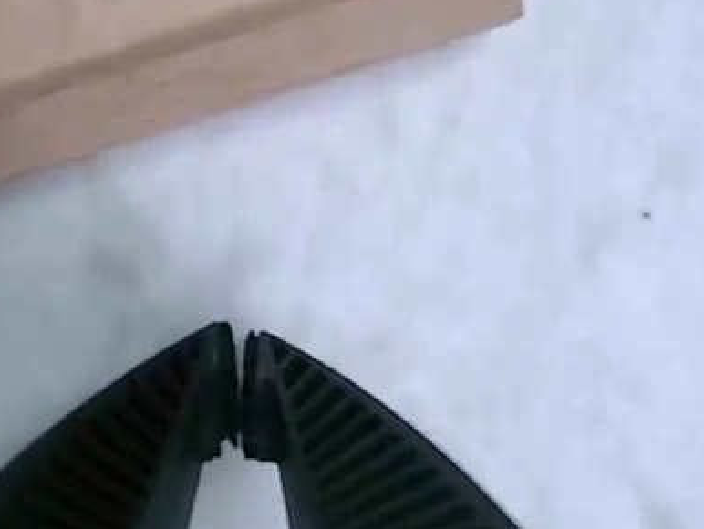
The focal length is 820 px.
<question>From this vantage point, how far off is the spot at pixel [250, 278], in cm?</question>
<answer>around 14.5cm</answer>
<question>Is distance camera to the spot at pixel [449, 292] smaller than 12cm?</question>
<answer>no</answer>
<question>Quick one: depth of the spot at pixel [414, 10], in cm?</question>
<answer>around 13.1cm</answer>
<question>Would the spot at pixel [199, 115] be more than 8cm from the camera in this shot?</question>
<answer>yes</answer>
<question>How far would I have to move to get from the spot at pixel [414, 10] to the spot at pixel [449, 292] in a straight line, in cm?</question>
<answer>around 5.1cm</answer>
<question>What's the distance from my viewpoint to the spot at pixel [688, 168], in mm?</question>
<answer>around 160mm</answer>
